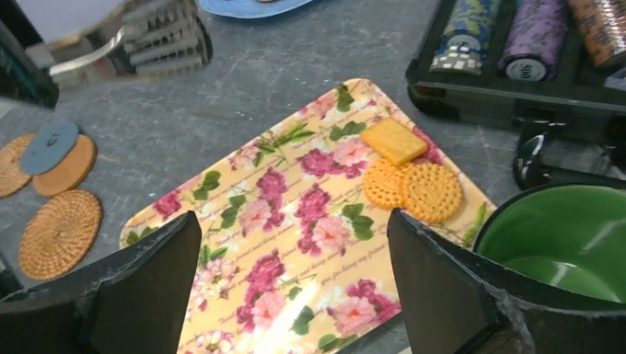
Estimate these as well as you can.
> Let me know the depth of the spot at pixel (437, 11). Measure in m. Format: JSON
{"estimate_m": 0.368}
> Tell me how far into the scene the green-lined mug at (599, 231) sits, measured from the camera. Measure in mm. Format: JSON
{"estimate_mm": 224}
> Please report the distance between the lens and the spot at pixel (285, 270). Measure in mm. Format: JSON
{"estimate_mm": 333}
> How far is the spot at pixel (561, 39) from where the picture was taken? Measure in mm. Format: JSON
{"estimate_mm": 306}
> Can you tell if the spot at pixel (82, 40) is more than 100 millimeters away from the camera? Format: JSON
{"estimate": true}
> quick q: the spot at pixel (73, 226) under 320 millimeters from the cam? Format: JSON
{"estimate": false}
